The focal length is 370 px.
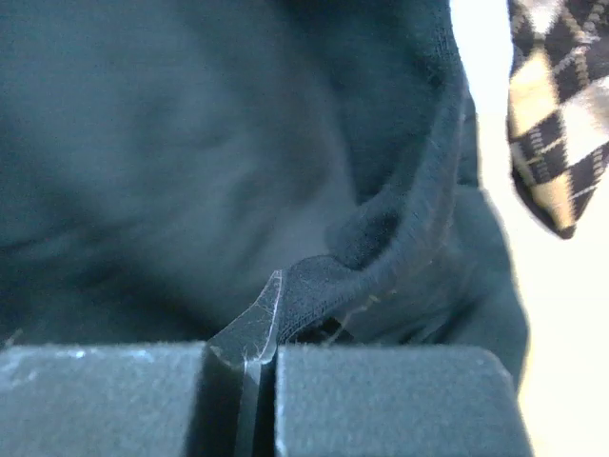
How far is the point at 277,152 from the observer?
0.661 feet

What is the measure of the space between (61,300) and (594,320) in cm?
32.5

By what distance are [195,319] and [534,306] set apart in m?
0.246

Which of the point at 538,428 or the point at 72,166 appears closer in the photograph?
the point at 72,166

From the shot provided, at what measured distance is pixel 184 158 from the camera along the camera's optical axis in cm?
17.7

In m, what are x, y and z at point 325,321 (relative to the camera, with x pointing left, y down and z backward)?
(-0.005, 0.023, -0.093)

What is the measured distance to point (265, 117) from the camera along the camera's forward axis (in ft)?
0.640

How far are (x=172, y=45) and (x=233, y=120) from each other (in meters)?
0.042

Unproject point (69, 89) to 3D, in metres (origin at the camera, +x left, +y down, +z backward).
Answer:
(0.096, -0.057, -0.150)

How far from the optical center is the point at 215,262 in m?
0.189

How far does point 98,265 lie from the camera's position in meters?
0.171

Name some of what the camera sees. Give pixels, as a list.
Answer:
- diamond-patterned sock (552, 143)

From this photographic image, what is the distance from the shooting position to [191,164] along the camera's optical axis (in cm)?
18.0

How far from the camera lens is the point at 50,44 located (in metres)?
0.144

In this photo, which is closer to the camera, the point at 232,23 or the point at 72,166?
the point at 72,166

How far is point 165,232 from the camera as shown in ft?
0.583

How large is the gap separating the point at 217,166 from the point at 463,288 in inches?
7.73

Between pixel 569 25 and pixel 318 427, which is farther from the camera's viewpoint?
pixel 569 25
